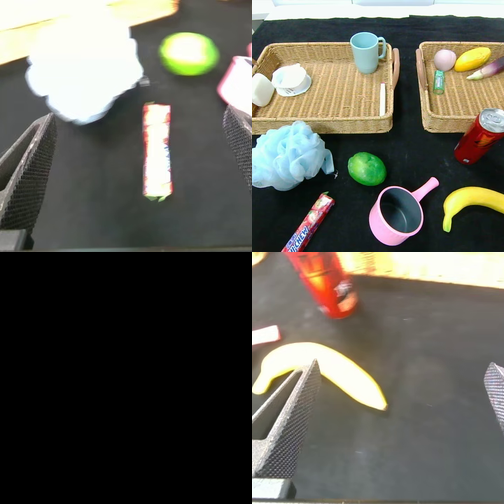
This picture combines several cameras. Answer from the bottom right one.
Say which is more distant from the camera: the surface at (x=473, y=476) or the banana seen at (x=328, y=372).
banana seen at (x=328, y=372)
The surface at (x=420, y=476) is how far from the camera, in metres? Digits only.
0.266
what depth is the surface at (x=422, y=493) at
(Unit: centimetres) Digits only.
25.9
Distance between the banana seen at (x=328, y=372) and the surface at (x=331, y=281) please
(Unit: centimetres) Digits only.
11.5
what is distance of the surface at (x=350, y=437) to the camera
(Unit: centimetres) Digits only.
29.4
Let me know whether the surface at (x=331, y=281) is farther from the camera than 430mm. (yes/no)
no
